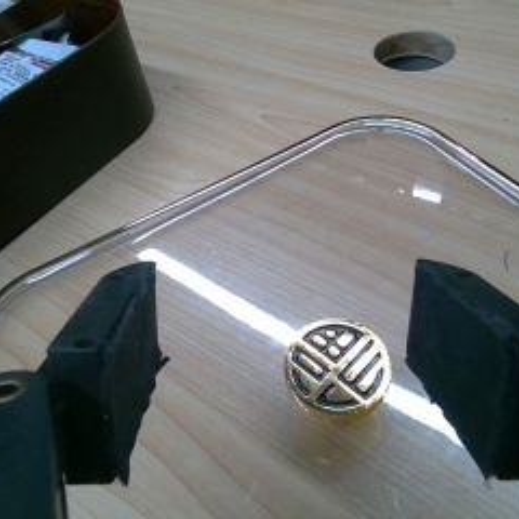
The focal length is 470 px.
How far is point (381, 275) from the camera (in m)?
0.201
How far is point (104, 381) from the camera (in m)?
0.069
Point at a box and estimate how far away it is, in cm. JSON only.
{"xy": [3, 139], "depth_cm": 21.9}
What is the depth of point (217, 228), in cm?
23.2
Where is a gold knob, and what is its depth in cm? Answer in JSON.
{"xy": [338, 364], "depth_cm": 14.6}
